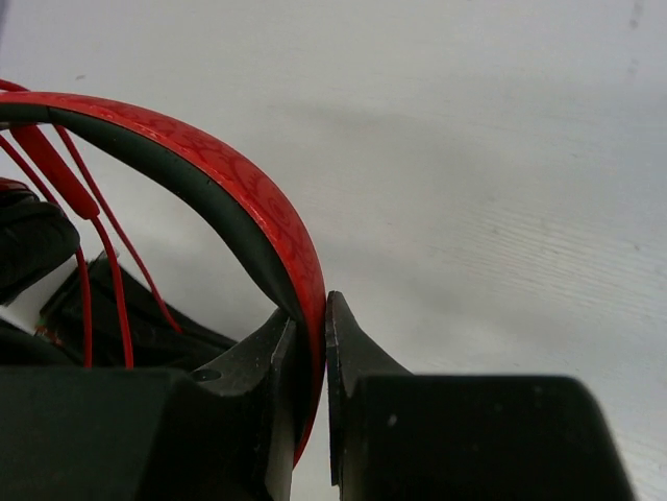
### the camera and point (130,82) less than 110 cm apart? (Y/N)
Y

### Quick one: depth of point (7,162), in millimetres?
around 590 mm

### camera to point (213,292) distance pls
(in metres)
around 0.395 m

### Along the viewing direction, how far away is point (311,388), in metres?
around 0.122 m

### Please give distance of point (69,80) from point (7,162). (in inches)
around 6.4 in

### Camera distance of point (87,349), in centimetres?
around 26.5 cm

